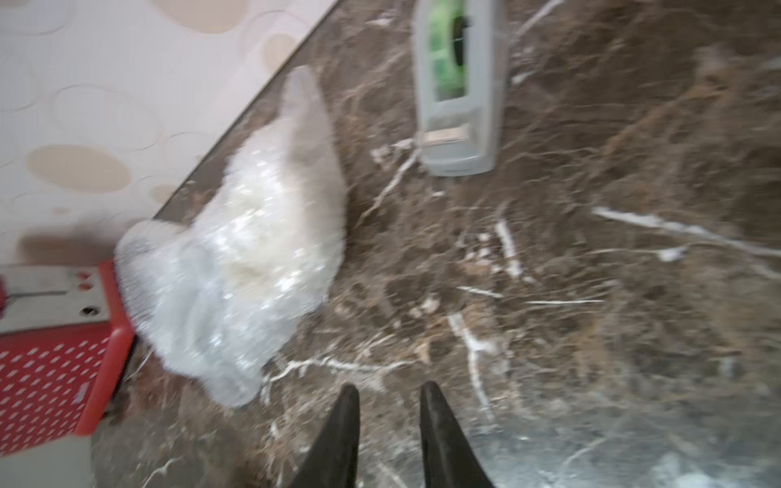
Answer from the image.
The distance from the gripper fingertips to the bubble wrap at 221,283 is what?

8.7 inches

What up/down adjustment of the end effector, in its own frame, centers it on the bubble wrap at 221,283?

down: 2.2 inches

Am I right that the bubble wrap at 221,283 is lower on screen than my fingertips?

no

